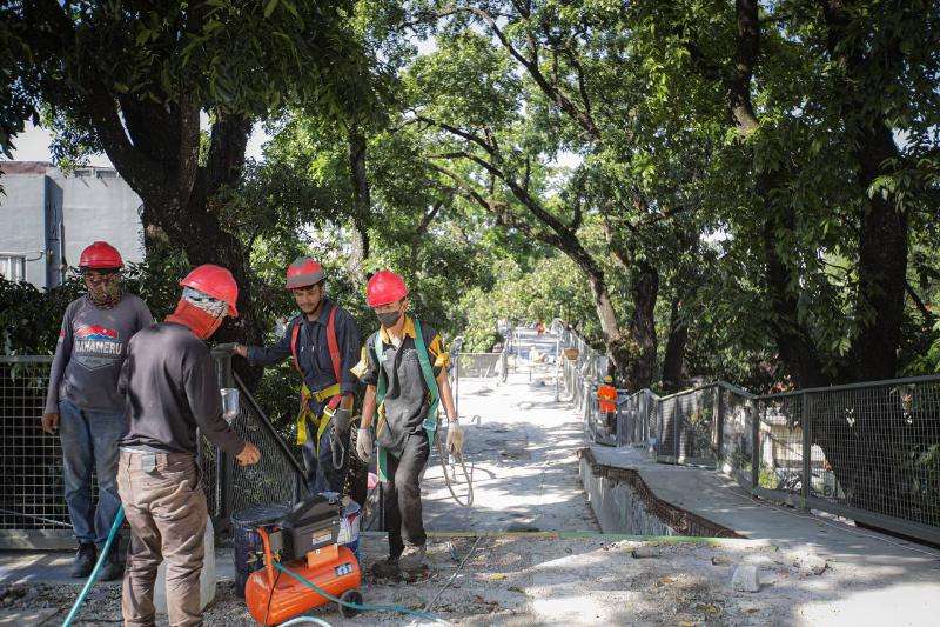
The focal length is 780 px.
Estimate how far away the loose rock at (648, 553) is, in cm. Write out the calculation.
Opposite edges: (630, 552), (661, 551)
Physical size ≈ 20.8 cm
Size in the image = √((661 − 630)² + (552 − 551)²) = 31 px
Depth = focal length × physical size ÷ size in the image = 780 × 20.8 ÷ 31 = 523.4 cm
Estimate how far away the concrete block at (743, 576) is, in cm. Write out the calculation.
Opposite edges: (730, 579), (760, 579)
Physical size ≈ 17.3 cm
Size in the image = 760 − 730 = 30 px
Depth = focal length × physical size ÷ size in the image = 780 × 17.3 ÷ 30 = 449.8 cm
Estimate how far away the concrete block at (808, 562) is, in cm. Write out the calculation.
Opposite edges: (792, 559), (828, 568)
Physical size ≈ 23.7 cm
Size in the image = √((828 − 792)² + (568 − 559)²) = 37 px
Depth = focal length × physical size ÷ size in the image = 780 × 23.7 ÷ 37 = 499.6 cm
